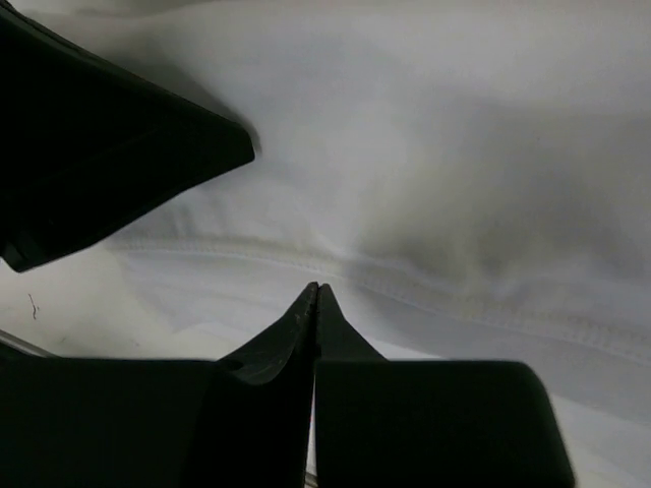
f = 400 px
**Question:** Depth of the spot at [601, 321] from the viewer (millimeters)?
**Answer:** 150 mm.

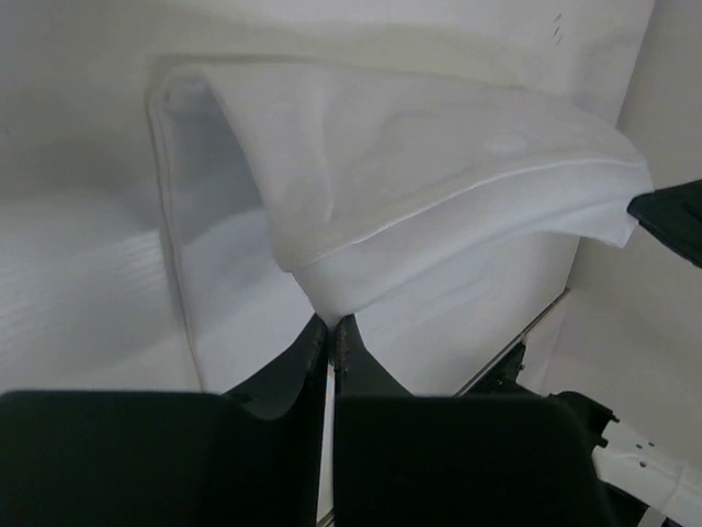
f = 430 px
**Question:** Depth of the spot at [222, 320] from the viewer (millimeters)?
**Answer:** 223 mm.

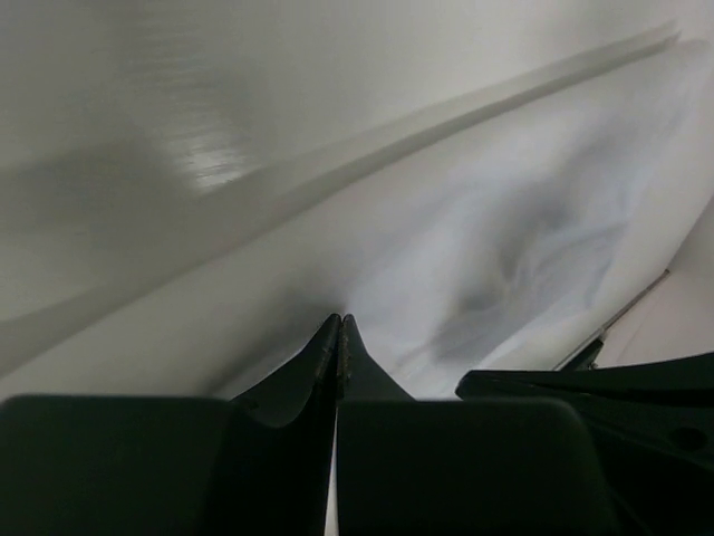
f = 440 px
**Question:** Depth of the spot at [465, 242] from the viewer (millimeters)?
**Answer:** 189 mm.

